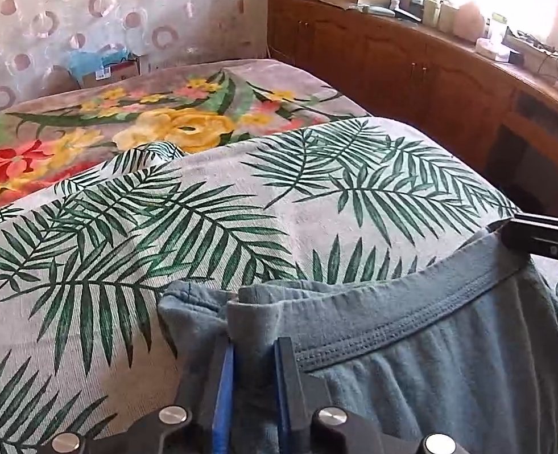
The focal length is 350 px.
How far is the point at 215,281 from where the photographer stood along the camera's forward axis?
7.00 inches

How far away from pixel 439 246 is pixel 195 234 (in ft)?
0.504

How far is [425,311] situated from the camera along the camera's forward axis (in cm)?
14.9

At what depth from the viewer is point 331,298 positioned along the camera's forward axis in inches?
5.85

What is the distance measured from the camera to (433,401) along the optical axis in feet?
0.399

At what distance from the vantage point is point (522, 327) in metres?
0.149

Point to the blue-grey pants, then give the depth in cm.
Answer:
(435, 365), 13.2 cm

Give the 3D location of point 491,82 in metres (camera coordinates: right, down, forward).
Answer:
(0.711, -0.497, 0.950)

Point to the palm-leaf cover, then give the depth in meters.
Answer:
[162, 234], 0.200 meters

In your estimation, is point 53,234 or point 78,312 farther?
point 53,234

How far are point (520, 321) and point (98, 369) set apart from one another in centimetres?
21.4

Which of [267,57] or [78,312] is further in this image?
[267,57]

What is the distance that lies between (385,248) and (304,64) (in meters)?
1.709

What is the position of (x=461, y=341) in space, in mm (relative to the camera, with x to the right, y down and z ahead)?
(86, 51, 142)

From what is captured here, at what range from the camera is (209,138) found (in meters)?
0.798

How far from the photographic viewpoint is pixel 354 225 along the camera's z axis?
0.219 m

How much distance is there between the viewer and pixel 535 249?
16.8 cm

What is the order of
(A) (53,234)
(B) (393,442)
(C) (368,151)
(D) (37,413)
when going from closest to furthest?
(B) (393,442), (D) (37,413), (A) (53,234), (C) (368,151)

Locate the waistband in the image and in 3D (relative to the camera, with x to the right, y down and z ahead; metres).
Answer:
(379, 331), at (0.043, 0.043, 0.139)

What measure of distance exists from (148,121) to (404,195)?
0.781m
